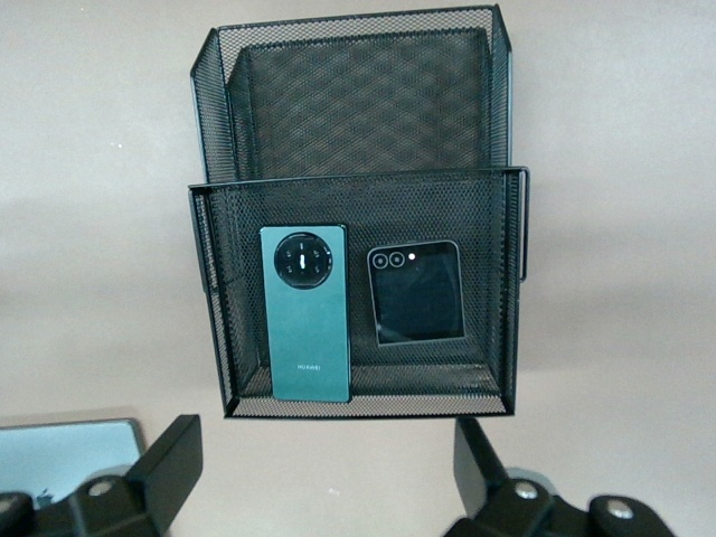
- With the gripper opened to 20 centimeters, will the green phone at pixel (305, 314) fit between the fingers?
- Yes
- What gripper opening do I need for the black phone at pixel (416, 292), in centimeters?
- My estimate is 7.0 centimeters.
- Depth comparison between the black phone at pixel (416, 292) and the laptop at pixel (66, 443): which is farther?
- The laptop sits farther back.
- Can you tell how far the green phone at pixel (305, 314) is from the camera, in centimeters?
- Roughly 36.0 centimeters.
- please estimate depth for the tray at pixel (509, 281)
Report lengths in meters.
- 0.345 meters, roughly.
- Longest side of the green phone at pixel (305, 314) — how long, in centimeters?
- My estimate is 15.1 centimeters.
